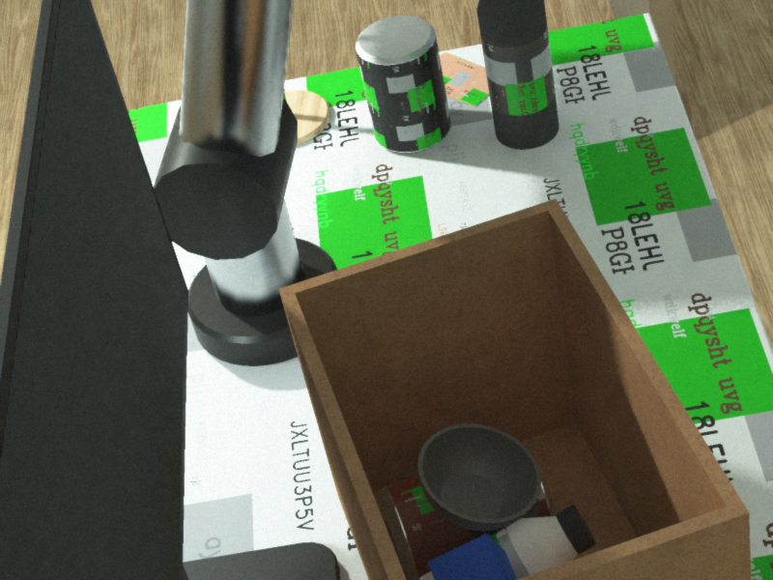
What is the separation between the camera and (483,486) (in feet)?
3.685

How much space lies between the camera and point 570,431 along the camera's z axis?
1.274m

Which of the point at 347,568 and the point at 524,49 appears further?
the point at 524,49

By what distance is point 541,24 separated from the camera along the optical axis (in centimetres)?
145.8

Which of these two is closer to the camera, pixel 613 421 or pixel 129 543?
pixel 129 543

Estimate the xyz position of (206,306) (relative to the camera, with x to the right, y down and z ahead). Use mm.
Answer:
(-152, 14, 1398)

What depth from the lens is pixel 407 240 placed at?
1471 millimetres

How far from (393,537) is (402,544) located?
0.189 ft

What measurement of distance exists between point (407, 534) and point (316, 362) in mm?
157

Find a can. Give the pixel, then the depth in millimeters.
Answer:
(404, 83), 1501 millimeters

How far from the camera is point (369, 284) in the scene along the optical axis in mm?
1130

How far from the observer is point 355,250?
1.473 meters

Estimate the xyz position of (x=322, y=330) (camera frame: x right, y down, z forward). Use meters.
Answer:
(-0.044, 0.028, 1.144)

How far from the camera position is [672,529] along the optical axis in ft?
3.027

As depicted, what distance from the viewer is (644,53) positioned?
1.613 meters

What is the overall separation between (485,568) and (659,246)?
0.476m

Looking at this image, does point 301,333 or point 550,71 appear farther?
point 550,71

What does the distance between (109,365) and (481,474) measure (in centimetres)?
29.6
